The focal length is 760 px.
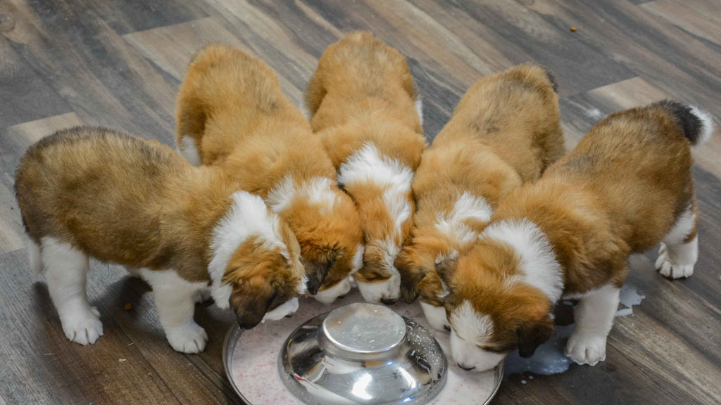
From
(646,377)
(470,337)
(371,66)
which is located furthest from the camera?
(371,66)

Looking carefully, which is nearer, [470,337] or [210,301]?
[470,337]

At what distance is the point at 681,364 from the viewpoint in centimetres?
332

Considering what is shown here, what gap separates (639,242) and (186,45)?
3503 millimetres

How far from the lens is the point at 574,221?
9.60 ft

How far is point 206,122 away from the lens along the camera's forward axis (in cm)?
368

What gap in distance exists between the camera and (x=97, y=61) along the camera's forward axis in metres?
5.20

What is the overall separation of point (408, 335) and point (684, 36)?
4053 mm

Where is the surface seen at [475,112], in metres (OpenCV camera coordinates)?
(0.57, -0.44, 3.74)

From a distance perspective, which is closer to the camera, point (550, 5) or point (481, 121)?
point (481, 121)

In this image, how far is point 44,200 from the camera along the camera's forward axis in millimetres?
3012

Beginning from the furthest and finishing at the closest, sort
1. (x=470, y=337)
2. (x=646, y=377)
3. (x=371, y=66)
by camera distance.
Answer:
(x=371, y=66), (x=646, y=377), (x=470, y=337)

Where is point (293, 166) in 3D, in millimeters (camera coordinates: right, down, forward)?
(-283, -154, 3236)

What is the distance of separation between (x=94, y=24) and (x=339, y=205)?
340 cm

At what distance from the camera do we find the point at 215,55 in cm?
383

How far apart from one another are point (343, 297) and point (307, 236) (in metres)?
0.55

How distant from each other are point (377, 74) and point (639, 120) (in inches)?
52.5

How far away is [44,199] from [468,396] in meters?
1.84

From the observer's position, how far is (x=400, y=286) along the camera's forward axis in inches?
124

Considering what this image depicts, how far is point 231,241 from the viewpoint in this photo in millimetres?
2855

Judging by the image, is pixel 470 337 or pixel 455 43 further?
pixel 455 43

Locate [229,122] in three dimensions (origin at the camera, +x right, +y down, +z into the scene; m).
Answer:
(-0.61, -0.37, 3.55)

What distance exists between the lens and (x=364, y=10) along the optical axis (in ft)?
19.7
